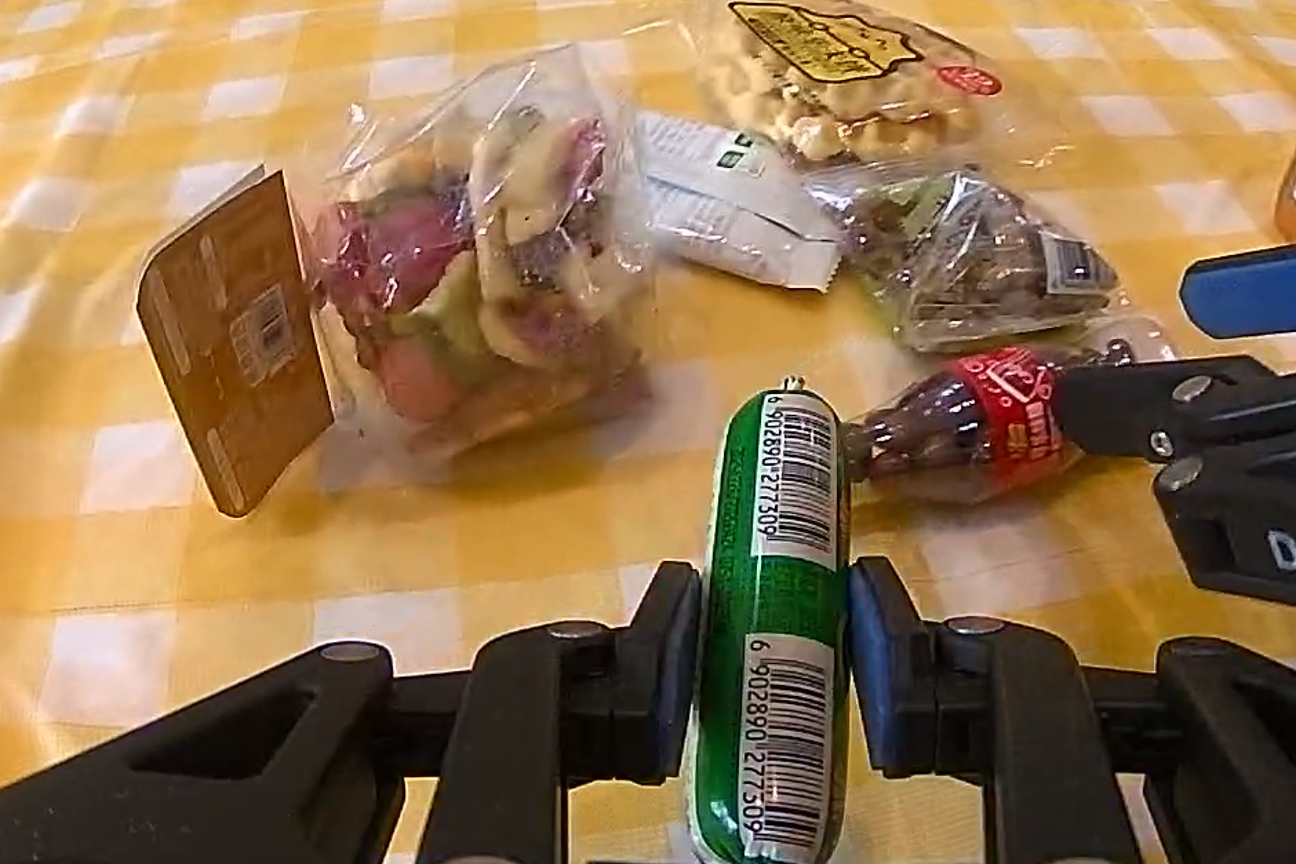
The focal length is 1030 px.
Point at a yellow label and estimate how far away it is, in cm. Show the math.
Pixel: (829, 44)
Edge pixels: (752, 34), (908, 61)
Size in pixels = √((908 − 752)² + (61 − 34)²) = 158 px
Actual size ≈ 4.7 cm
Distance = focal length × actual size ÷ size in pixels = 1030 × 4.7 ÷ 158 = 30.6 cm
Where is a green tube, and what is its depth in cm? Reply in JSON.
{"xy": [767, 742], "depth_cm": 12.2}
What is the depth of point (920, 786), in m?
0.17
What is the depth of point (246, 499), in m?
0.19
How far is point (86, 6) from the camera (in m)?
0.37
